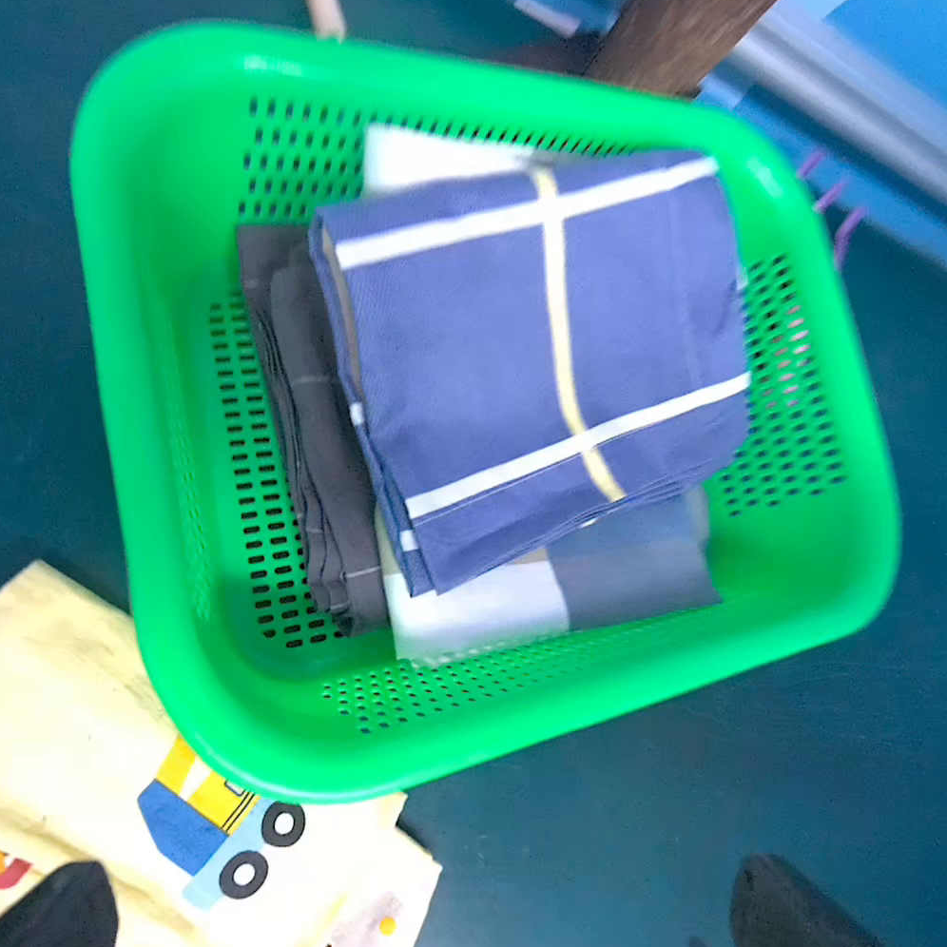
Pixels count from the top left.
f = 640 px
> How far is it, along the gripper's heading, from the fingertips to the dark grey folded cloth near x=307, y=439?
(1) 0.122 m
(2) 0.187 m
2
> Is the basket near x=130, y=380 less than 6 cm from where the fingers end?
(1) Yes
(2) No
2
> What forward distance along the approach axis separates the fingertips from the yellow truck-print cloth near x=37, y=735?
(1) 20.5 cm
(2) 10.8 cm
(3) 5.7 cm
2
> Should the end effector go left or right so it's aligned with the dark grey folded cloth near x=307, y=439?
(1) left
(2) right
1
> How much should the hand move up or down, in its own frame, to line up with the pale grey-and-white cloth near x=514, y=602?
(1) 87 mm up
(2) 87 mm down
2
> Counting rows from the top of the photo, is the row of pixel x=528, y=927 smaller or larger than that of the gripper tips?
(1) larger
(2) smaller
1
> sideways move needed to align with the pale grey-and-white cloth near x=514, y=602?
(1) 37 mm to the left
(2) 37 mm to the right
2
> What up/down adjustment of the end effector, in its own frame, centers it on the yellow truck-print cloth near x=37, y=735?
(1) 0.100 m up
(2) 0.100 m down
2
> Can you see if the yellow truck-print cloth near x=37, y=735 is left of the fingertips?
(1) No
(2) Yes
2
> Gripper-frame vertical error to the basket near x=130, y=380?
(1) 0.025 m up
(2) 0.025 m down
1
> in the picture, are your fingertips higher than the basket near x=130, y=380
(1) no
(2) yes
1
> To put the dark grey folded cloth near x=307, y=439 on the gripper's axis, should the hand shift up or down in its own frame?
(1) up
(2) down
2
